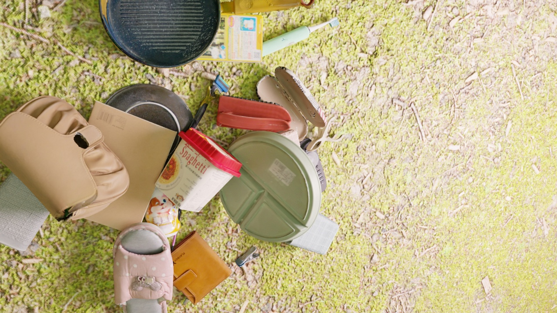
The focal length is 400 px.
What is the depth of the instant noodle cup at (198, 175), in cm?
73.6
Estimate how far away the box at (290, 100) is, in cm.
82.5
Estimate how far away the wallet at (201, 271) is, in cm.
84.4
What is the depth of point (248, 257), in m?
0.881
